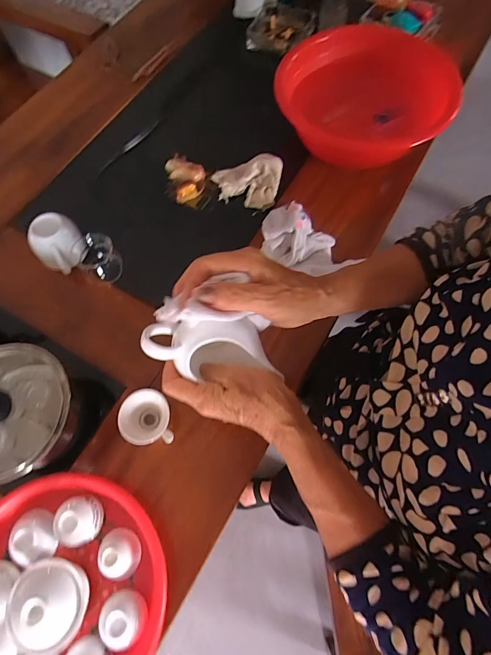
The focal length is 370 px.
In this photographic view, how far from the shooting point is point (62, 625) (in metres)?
0.39

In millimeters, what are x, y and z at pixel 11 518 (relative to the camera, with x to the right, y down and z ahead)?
(-295, 241, 462)

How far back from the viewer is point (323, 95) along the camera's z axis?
677 millimetres

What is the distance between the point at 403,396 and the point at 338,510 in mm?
113

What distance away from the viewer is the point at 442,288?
12.45 inches

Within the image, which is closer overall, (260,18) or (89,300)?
(89,300)

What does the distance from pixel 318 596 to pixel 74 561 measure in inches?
32.49

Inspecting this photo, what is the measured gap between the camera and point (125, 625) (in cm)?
40.8

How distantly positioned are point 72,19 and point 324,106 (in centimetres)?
77.2

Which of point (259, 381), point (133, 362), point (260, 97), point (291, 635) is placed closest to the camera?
point (259, 381)

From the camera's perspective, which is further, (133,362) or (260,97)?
(260,97)

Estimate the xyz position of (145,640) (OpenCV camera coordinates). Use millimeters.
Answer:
(-113, 355, 414)

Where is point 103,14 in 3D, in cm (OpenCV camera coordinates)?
(-42.4, -93.0, 108.8)

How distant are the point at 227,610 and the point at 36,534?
0.81 metres

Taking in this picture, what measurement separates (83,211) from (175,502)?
0.49 metres

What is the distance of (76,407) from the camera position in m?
0.54

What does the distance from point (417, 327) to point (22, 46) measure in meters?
1.51

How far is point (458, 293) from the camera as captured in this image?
0.921 feet

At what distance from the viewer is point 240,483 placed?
0.48 metres

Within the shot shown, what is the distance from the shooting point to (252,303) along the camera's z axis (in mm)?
294

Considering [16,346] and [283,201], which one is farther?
[283,201]

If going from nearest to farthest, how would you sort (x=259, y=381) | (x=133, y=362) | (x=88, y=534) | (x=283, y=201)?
(x=259, y=381) < (x=88, y=534) < (x=133, y=362) < (x=283, y=201)

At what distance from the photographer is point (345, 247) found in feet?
2.04
